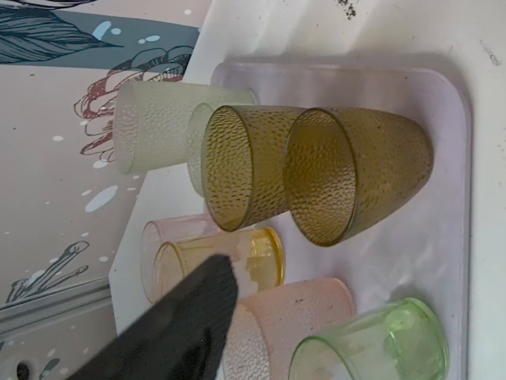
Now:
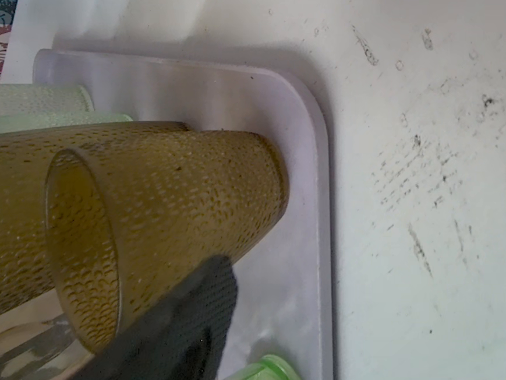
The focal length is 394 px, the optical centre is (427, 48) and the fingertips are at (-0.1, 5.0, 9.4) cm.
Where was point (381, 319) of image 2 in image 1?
out of view
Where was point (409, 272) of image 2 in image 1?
out of view
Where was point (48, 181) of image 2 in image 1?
[289, 134]
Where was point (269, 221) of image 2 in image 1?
[415, 187]
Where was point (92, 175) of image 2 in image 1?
[337, 121]
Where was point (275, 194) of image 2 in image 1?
[423, 164]
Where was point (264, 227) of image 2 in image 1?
[411, 192]
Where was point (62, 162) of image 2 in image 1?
[306, 119]
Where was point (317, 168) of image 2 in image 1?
[464, 140]
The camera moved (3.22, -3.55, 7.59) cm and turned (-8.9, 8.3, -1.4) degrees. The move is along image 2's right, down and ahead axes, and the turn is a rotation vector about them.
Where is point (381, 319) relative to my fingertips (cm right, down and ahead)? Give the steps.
Match in image 1: out of view, so can't triangulate
Depth by eye ≈ 18.2 cm
Right of the camera ≈ -2.2 cm
Down from the camera ≈ 11.7 cm
Offset = (right, down, depth) - fingertips = (-2.2, 11.7, 18.2) - (-0.1, 5.0, 9.4) = (-2.1, 6.7, 8.8) cm
Between the fingers? no
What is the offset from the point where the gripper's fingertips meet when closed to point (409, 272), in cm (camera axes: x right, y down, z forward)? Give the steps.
Match in image 1: out of view, so can't triangulate
Depth by eye ≈ 17.2 cm
Right of the camera ≈ -0.8 cm
Down from the camera ≈ 9.2 cm
Offset = (right, down, depth) - fingertips = (-0.8, 9.2, 17.2) - (-0.1, 5.0, 9.4) = (-0.7, 4.2, 7.8) cm
Between the fingers? no
